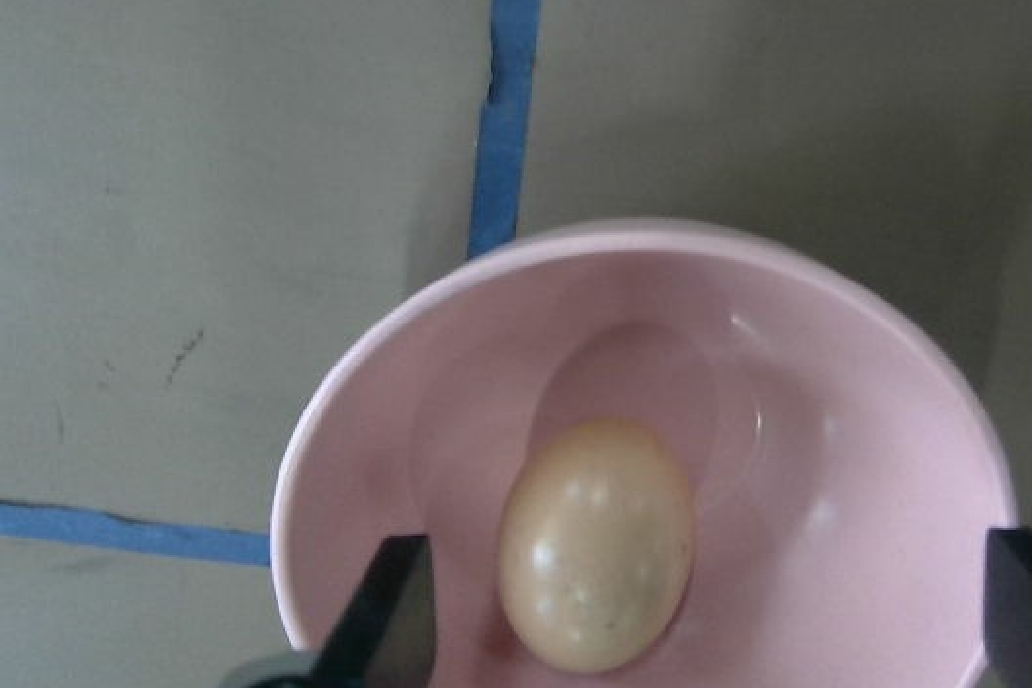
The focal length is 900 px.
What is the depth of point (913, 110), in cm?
19.4
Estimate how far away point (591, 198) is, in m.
0.20
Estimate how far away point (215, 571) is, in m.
0.23
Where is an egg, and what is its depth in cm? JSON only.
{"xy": [597, 544], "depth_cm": 19.3}
